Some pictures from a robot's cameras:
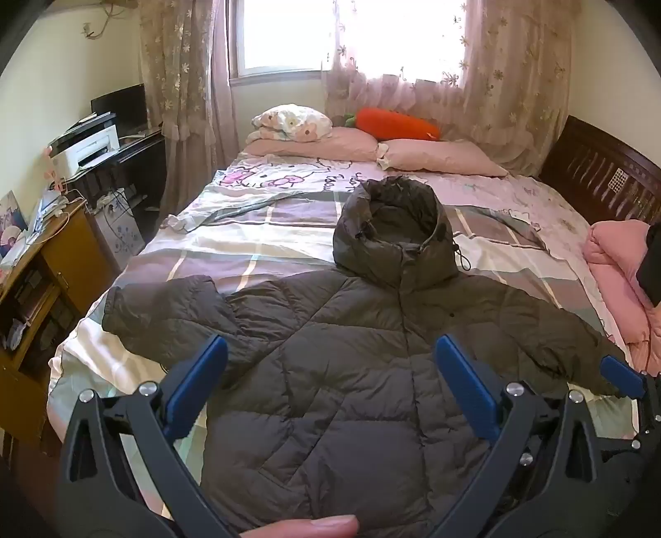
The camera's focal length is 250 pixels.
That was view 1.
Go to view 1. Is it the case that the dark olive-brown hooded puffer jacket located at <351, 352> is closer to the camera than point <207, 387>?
no
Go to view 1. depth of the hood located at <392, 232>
~0.617 meters
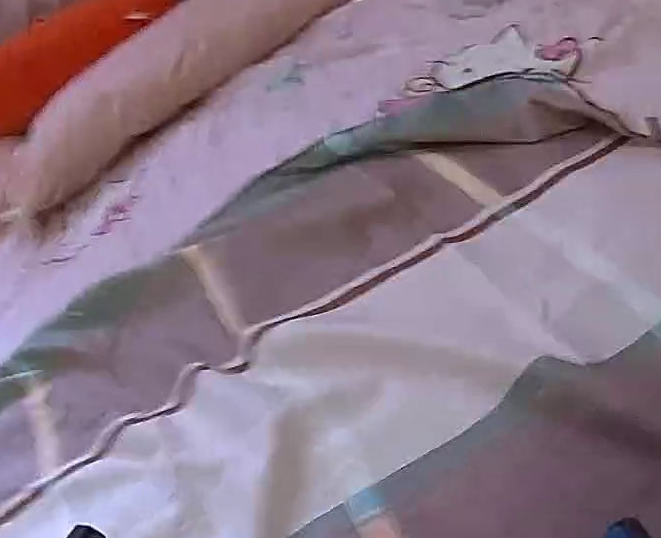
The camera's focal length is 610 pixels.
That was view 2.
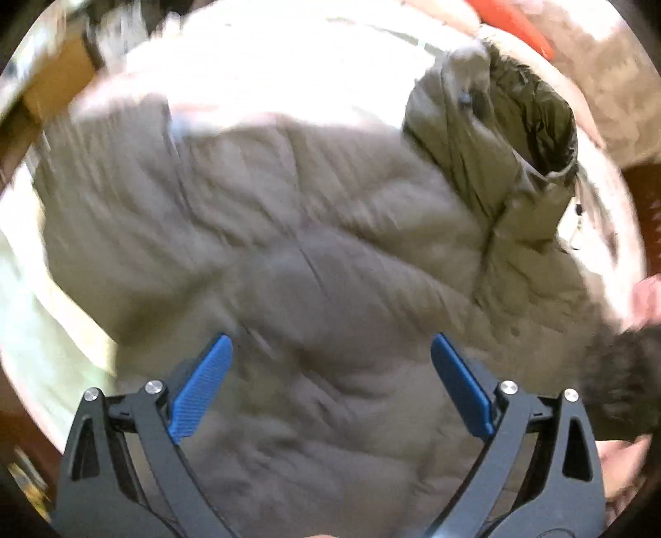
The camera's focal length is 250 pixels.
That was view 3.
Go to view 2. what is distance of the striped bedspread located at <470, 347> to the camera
~0.329 meters
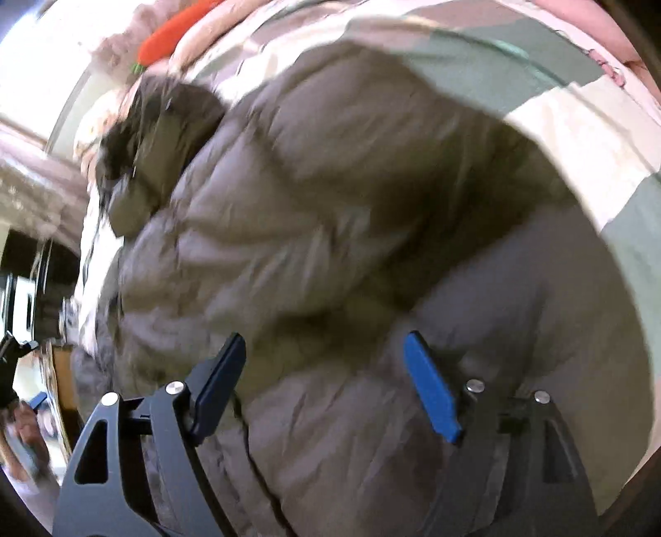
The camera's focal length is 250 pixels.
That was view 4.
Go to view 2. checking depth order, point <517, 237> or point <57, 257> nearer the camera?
point <517, 237>
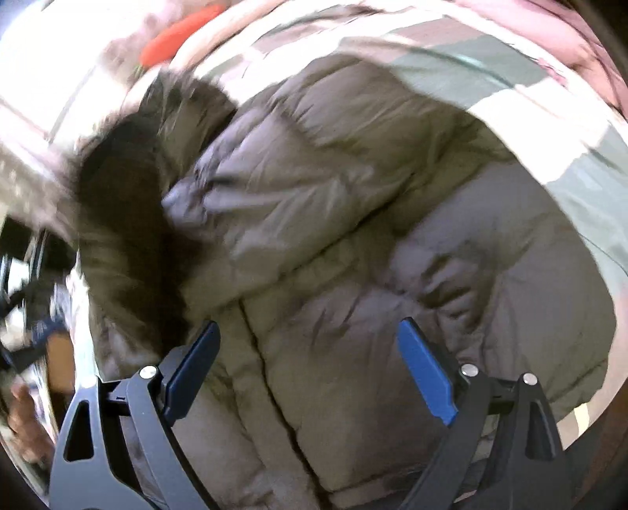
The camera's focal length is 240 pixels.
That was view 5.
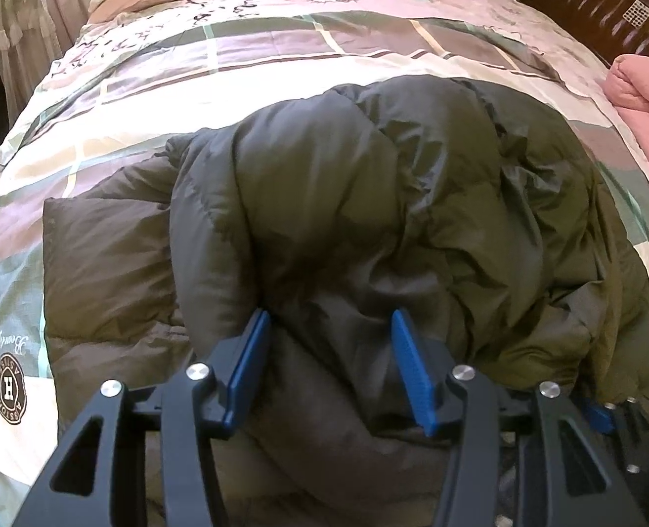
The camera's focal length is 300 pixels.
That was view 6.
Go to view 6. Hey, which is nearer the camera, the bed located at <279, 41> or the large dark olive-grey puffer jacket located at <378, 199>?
the large dark olive-grey puffer jacket
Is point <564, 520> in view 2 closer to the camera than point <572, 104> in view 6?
yes
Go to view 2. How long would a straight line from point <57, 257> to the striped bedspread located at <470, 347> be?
~0.541 meters
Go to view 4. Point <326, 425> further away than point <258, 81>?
no
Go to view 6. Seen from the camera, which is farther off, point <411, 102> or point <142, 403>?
point <411, 102>
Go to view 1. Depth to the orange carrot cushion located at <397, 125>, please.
~1.189 meters
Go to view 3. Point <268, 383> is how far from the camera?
~0.154 meters
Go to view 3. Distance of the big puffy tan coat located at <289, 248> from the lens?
~0.173 meters
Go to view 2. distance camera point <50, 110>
~0.866 meters
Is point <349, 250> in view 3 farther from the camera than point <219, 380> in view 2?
no
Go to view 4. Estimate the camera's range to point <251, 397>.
~0.166 meters
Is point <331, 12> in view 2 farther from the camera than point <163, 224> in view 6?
yes
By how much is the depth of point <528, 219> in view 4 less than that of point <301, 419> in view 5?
0.027 meters
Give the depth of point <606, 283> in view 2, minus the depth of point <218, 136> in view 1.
-1.033 meters
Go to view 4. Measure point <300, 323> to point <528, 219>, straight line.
~0.163 meters
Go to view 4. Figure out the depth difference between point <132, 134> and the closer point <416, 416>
~0.228 meters
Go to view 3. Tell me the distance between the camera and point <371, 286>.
~0.183 meters
